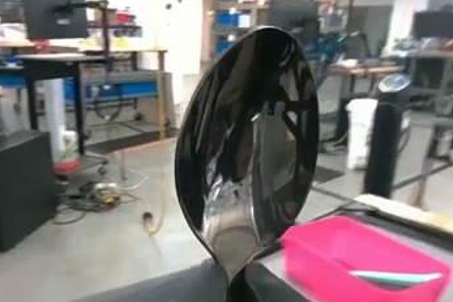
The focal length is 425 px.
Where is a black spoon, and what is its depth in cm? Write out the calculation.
Pixel: (245, 135)
Edge pixels: (210, 254), (289, 33)
Apparent span = sqrt((289 - 210)^2 + (254 - 33)^2) = 235 px
True span ≈ 5.4 cm
Depth = focal length * true span / apparent span = 425 * 5.4 / 235 = 9.8 cm
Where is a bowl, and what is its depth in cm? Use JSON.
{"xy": [367, 285], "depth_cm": 47.1}
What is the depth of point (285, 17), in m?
4.269
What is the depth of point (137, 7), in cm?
512.5
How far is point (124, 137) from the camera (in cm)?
457.0
